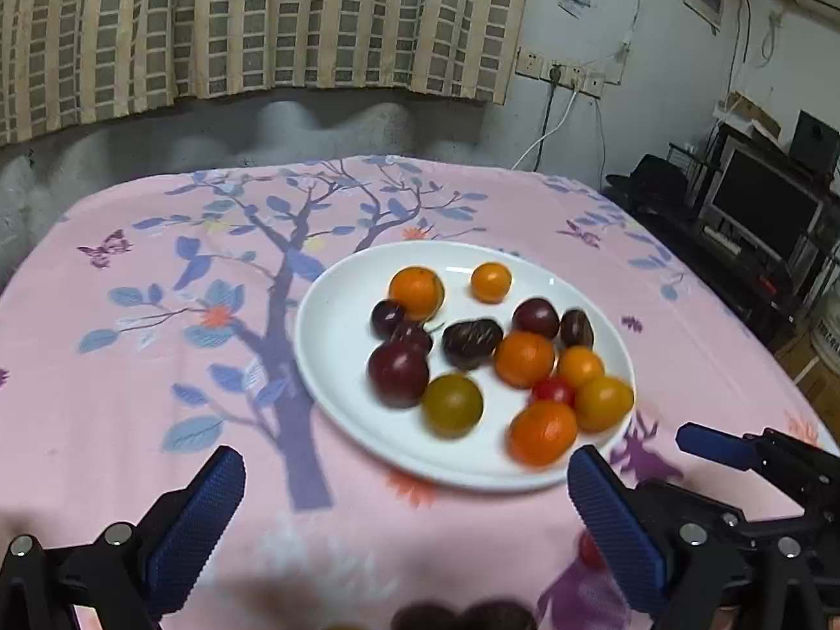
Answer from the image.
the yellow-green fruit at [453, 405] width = 38 millimetres
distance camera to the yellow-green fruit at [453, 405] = 225 millimetres
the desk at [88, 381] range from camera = 225 millimetres
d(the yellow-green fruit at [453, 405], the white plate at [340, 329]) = 115 millimetres
